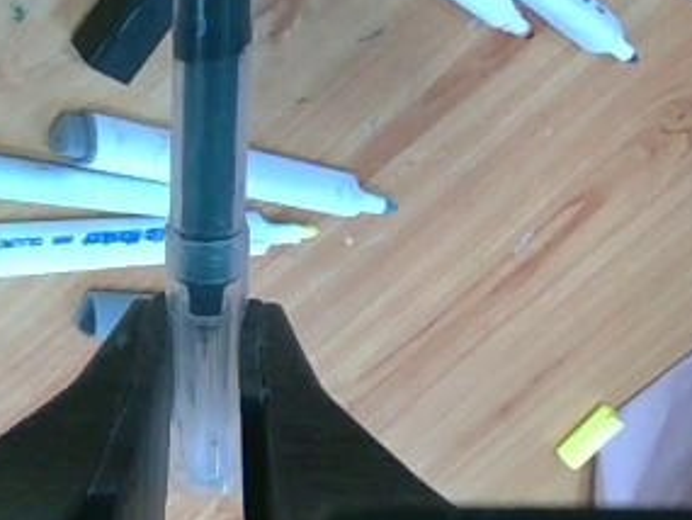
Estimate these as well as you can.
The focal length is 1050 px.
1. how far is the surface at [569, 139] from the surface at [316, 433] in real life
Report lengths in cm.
Roughly 26.2 cm in a straight line.
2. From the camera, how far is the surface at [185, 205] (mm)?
Depth: 133 mm.
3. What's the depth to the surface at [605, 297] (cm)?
It's 42.0 cm away.
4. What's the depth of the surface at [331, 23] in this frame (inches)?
About 10.1 in from the camera.
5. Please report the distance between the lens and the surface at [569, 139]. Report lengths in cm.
Approximately 34.0 cm.
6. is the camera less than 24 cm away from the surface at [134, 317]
Yep.
